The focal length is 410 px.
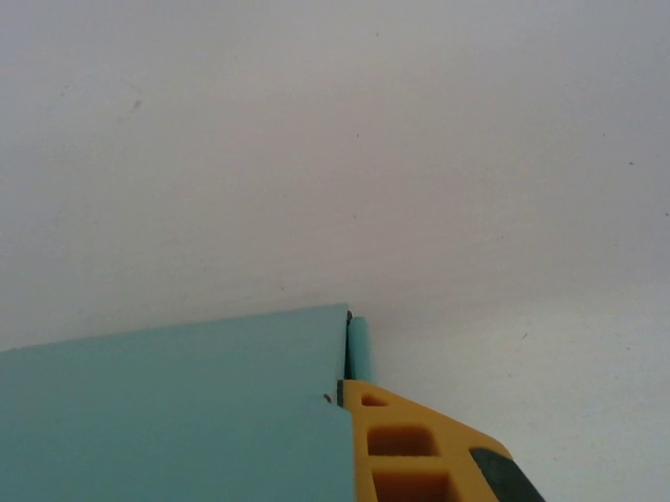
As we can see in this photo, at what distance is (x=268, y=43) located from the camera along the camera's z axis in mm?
184

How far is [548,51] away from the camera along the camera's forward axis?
0.575 ft

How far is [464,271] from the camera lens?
164 mm

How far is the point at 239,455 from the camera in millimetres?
63

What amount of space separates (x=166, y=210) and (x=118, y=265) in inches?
1.21

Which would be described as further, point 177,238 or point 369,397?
point 177,238

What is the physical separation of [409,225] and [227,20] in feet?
0.416

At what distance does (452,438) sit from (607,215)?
0.141m

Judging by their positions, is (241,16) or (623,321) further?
(241,16)

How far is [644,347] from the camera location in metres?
0.156

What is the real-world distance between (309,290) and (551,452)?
0.363 feet

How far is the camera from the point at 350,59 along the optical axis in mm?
181

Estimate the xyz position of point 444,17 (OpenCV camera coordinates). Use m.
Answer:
(0.048, -0.104, 0.181)

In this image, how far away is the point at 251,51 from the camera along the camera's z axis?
0.184 meters

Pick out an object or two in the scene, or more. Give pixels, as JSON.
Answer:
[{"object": "box", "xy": [178, 408]}]

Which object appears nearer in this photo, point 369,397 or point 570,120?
point 369,397

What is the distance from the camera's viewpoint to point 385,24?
0.182 meters

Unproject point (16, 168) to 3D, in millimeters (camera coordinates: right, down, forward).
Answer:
(-145, -37, 183)
